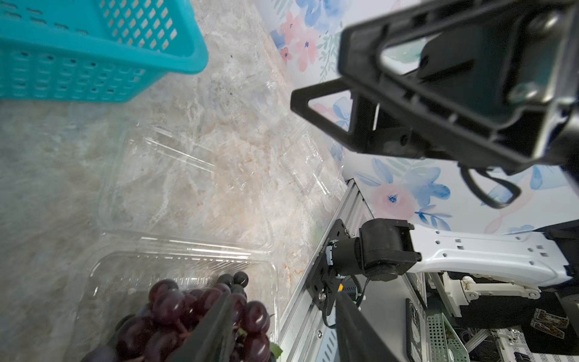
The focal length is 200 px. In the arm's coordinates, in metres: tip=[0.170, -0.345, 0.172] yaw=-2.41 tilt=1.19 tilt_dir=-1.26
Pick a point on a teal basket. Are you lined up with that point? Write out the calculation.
Teal basket: pixel (87, 50)
Spot straight below the gripper: (165, 307)
Offset right in the image ≈ -0.112 m
Offset up in the image ≈ 0.118 m
Image right, in the arm's axes = (cos(yaw), sin(yaw)) = (cos(-2.41), sin(-2.41)) = (-0.744, -0.668)
Image up, in the arm's axes = (-sin(yaw), cos(yaw)) = (0.668, -0.744)
Move = offset right × image right + offset up × image up = -0.112 × (-0.744, -0.668) + 0.118 × (0.668, -0.744) = (0.162, -0.013) m
Goal = tip + move = (0.170, -0.345) + (0.162, -0.013) = (0.332, -0.358) m
Distance to move = √(0.162² + (-0.013)²) = 0.163 m
Lined up (within 0.02 m)? 0.163 ≥ 0.02, so no
